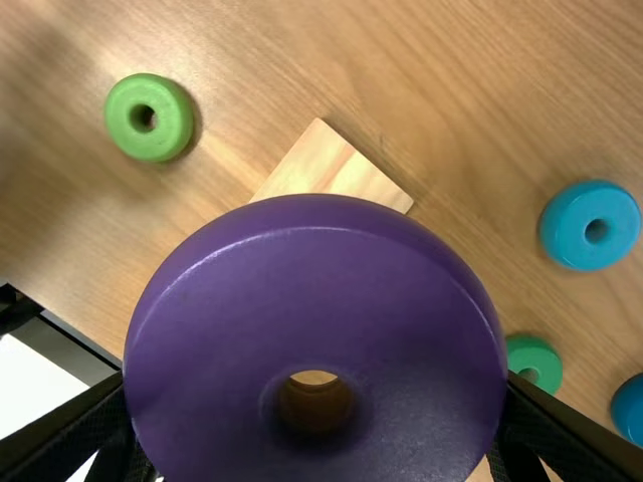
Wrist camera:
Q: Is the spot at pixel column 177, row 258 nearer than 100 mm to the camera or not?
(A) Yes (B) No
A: A
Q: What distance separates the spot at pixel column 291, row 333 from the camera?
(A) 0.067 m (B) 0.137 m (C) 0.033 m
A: A
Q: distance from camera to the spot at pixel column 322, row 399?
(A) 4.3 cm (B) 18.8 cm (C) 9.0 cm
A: C
